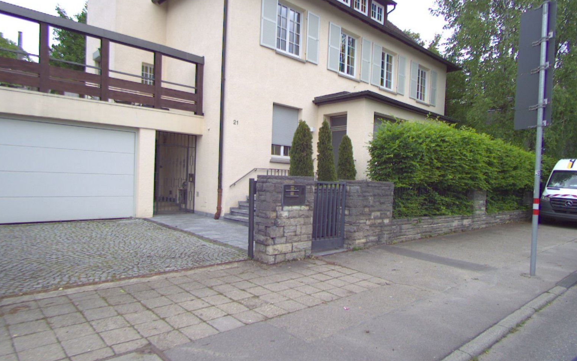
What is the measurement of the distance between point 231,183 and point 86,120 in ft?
13.8

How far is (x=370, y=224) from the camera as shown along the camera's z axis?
8103 mm

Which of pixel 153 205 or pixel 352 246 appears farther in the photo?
pixel 153 205

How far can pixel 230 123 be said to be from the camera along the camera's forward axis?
11.1 m

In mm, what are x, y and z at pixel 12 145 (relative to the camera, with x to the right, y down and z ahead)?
(-6554, -797, 8561)

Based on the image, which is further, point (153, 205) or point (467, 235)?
point (153, 205)

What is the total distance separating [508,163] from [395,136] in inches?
240

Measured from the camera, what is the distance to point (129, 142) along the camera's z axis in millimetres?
10514

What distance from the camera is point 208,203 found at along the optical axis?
11.7 m

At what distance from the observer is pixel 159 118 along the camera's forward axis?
1094 cm

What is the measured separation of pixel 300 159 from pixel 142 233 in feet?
14.3

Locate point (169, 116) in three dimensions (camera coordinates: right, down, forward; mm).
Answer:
(-3607, -1846, 11127)

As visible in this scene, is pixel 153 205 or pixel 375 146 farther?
pixel 153 205

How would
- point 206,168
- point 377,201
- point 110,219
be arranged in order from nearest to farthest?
1. point 377,201
2. point 110,219
3. point 206,168

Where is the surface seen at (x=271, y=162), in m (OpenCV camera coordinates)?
(-0.58, -0.55, 12.24)

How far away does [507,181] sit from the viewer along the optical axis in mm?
13102

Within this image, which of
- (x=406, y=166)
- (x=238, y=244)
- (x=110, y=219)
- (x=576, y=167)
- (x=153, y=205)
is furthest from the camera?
(x=576, y=167)

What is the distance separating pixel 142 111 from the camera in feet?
34.7

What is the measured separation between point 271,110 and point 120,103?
16.0 feet

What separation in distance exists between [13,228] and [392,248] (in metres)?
8.20

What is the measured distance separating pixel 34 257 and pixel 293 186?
172 inches

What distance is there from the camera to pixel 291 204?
21.0 ft

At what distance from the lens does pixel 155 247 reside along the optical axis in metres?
7.00
